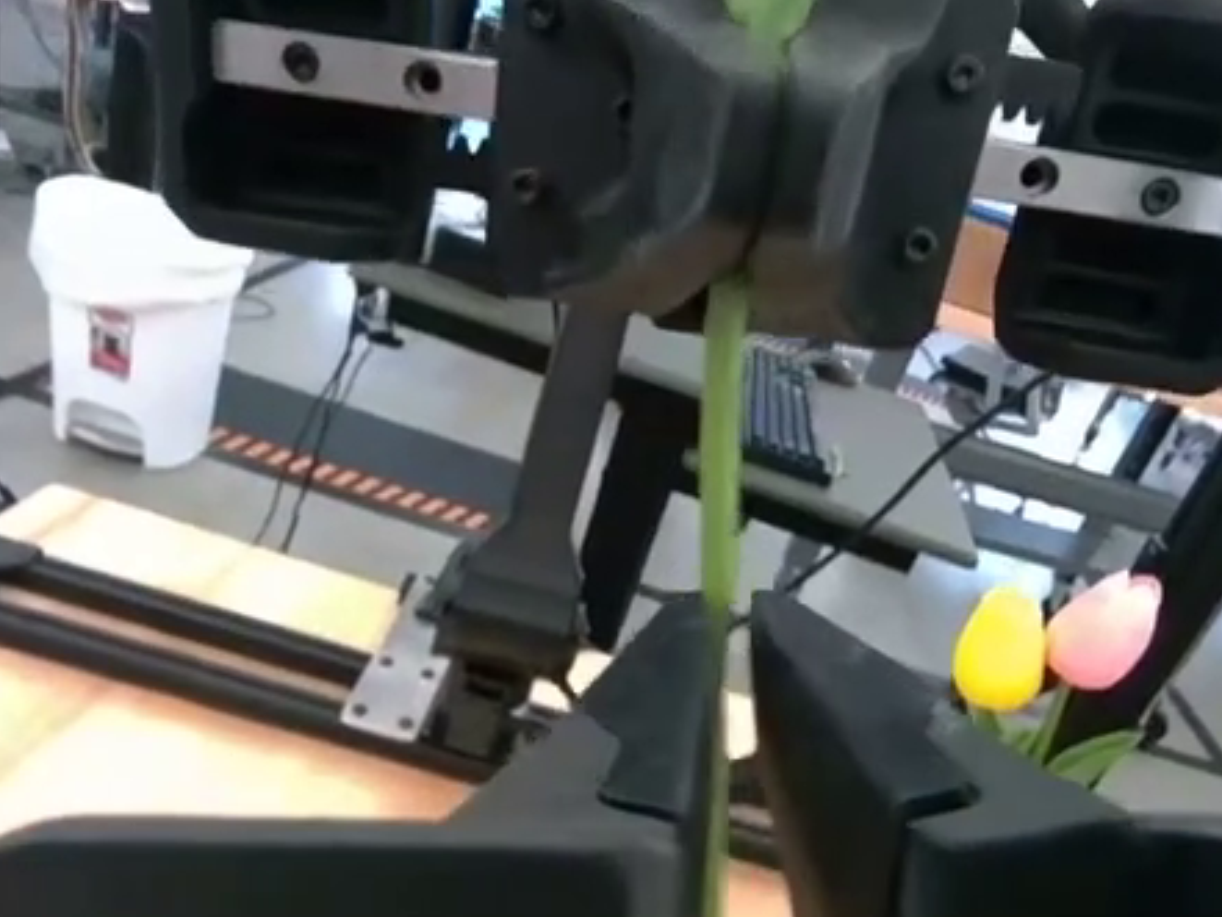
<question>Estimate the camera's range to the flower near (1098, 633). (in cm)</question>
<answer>32.6 cm.</answer>
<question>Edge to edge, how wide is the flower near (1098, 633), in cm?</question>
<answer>Around 3.1 cm, I'd say.</answer>
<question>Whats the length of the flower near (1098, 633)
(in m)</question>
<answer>0.050 m end to end.</answer>
